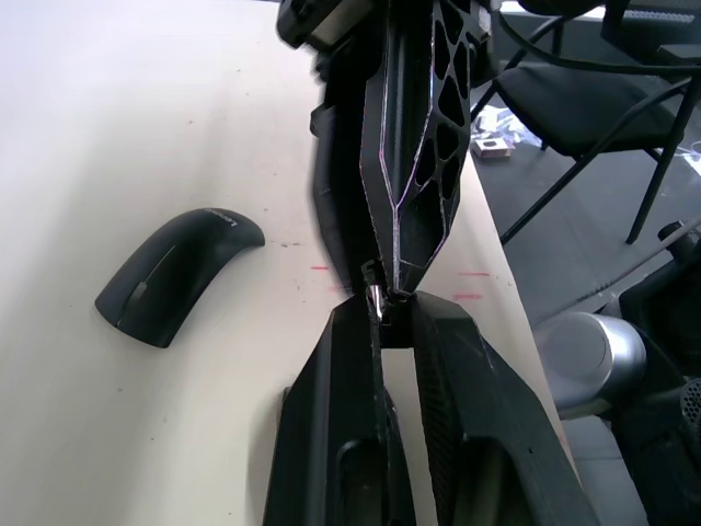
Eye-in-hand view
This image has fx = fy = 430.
<question>wondering how long the mouse cover is
Answer in cm. A rough figure will do. Reply in plain English.</question>
<answer>close to 10 centimeters</answer>
<question>How far is the mouse cover away from the receiver (cm)? A rough figure will do. Reply in plain English.</question>
<answer>About 19 centimeters, straight-line.</answer>
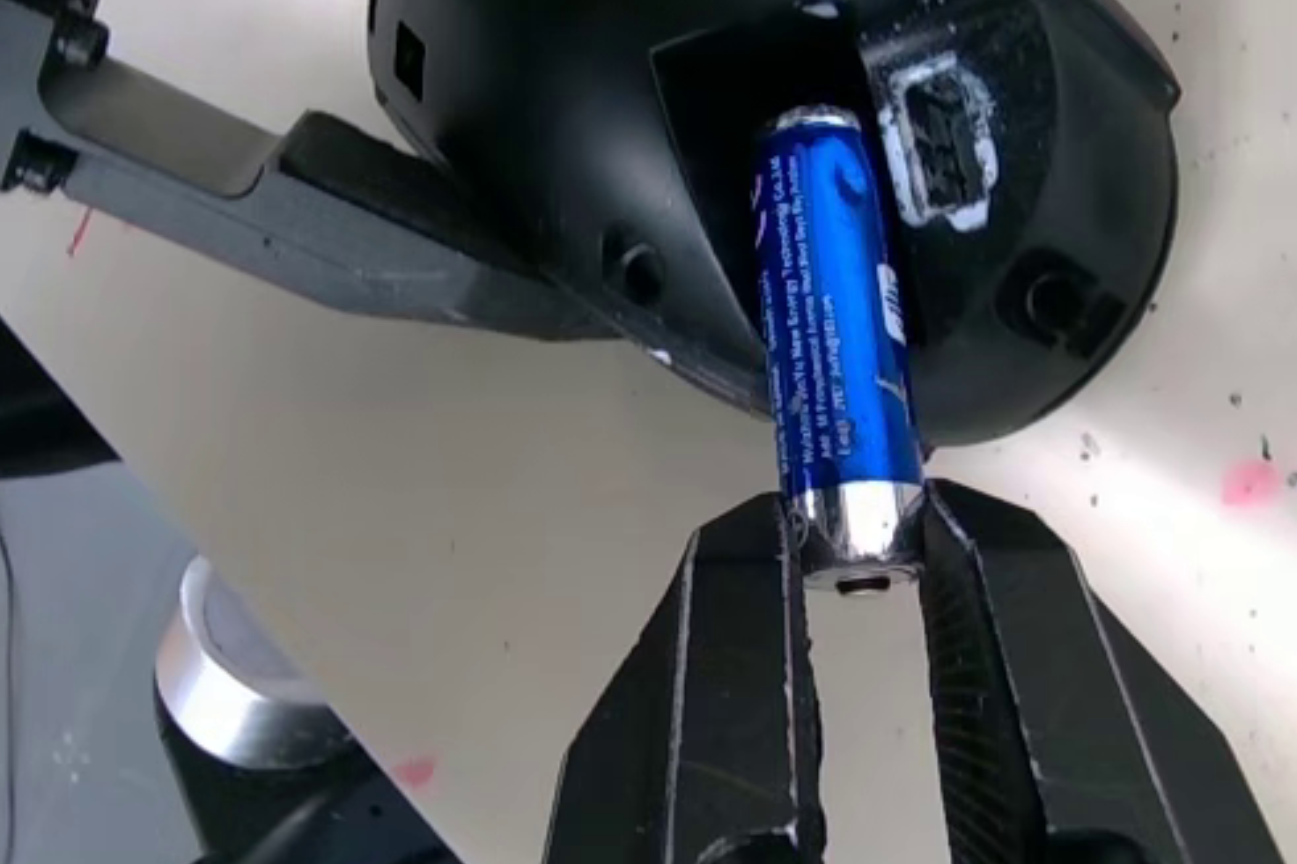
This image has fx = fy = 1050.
<question>wondering how long the battery is
Answer in cm. A rough figure will do. Reply in plain English.</question>
<answer>close to 5 centimeters</answer>
